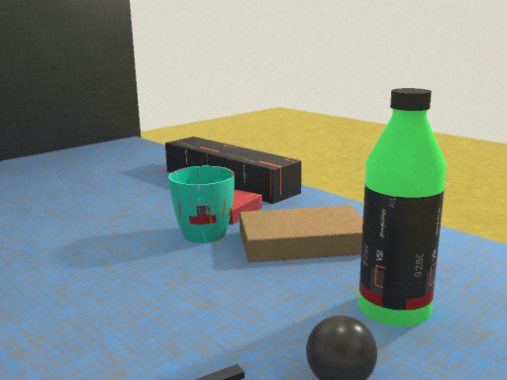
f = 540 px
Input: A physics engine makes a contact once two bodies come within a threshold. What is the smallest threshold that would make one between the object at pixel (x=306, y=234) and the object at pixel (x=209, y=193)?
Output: 1.0 cm
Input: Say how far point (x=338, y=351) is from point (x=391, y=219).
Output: 12.1 cm
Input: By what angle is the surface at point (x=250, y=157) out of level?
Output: 1 degree
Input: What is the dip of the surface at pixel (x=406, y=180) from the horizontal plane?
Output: 90 degrees
